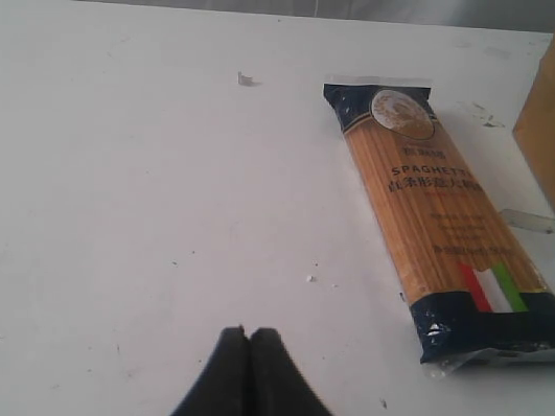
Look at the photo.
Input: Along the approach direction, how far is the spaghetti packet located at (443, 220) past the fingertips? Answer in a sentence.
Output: Along where the gripper points, the separation between its tips and the spaghetti packet located at (443, 220) is 237 millimeters.
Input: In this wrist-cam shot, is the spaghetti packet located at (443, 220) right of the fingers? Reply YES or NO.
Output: YES
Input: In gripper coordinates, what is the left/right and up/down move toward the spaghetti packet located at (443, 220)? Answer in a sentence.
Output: The alignment correction needed for the spaghetti packet located at (443, 220) in the gripper's own frame is 138 millimeters right and 49 millimeters down.
